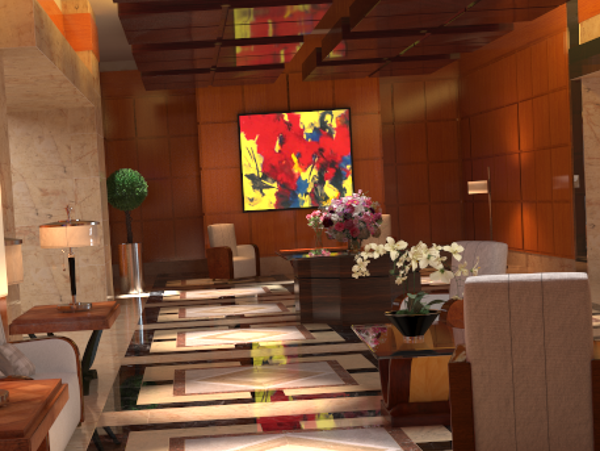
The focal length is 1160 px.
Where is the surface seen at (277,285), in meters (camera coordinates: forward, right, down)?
(18.07, -0.35, 0.94)

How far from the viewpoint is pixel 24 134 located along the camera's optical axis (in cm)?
1562

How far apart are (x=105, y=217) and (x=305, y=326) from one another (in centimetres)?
521

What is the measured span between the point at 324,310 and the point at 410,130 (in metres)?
11.2

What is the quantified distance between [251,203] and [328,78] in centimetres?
264

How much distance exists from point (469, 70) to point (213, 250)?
6.30m

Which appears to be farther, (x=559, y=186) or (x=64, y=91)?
(x=559, y=186)

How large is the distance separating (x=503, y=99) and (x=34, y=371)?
1443cm

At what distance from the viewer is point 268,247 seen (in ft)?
67.9

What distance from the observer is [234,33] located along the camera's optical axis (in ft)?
44.5

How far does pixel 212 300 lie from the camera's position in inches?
633

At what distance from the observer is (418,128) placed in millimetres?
23123

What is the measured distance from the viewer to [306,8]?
12127 mm

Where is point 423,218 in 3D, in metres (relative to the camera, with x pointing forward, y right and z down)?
(23.17, 2.41, -0.12)

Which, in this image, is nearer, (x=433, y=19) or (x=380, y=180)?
(x=433, y=19)

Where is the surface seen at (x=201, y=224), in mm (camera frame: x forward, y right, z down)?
(22762, -1933, -25)

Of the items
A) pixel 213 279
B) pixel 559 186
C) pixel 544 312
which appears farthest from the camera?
pixel 213 279

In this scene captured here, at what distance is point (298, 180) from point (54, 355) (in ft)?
45.0

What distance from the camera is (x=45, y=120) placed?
616 inches

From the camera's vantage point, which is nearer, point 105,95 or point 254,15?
point 254,15

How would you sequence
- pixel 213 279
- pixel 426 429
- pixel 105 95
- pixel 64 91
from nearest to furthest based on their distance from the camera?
pixel 426 429 → pixel 64 91 → pixel 213 279 → pixel 105 95

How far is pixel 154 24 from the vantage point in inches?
489

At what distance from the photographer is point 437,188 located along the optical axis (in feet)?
76.1
